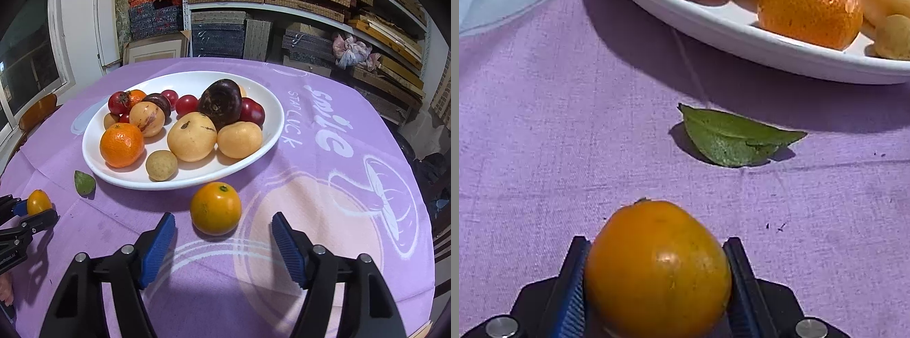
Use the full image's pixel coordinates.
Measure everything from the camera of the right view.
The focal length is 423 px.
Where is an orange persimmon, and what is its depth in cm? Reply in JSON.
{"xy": [658, 275], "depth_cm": 9.3}
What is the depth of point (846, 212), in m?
0.15
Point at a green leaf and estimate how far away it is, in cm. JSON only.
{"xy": [732, 138], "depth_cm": 16.0}
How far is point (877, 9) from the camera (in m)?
0.20
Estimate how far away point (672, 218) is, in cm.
10.4
